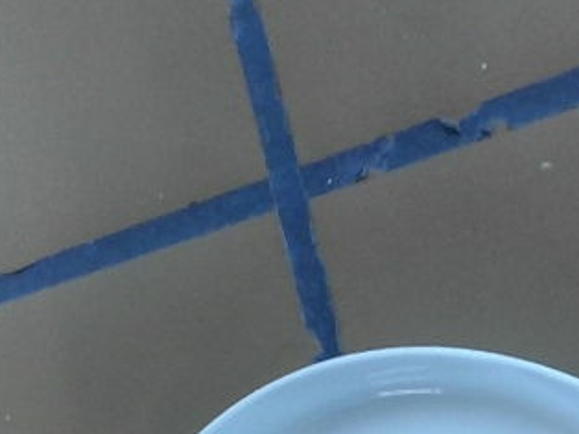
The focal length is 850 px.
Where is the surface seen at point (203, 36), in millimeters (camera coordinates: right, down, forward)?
(-26, -55, 262)

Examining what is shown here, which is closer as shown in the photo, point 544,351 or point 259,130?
point 544,351

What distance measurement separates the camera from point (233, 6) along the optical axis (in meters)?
0.259

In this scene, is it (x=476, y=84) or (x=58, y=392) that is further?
(x=58, y=392)

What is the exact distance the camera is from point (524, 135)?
21.7cm

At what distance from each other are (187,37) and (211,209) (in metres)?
0.054

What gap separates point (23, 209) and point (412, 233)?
13.1 centimetres

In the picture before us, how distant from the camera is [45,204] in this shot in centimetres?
28.0

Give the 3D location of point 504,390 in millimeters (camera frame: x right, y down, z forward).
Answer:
(51, 41, 198)

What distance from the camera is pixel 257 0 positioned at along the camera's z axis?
0.840 feet

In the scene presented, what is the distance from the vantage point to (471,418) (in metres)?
0.206

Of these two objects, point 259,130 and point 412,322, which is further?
point 259,130

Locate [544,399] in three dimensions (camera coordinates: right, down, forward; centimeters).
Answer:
(5.9, 4.2, 19.2)

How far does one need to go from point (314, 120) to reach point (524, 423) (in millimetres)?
101

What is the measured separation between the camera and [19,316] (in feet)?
0.915

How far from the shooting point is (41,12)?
11.44 inches

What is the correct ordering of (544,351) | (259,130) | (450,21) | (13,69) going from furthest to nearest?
1. (13,69)
2. (259,130)
3. (450,21)
4. (544,351)

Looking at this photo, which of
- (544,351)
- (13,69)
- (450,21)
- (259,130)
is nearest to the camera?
(544,351)

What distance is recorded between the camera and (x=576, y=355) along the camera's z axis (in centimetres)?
20.4

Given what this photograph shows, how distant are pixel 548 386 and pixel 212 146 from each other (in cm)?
12.1

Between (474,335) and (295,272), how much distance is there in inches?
2.12

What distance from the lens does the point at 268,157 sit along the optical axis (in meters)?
0.248

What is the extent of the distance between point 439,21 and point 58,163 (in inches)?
5.10
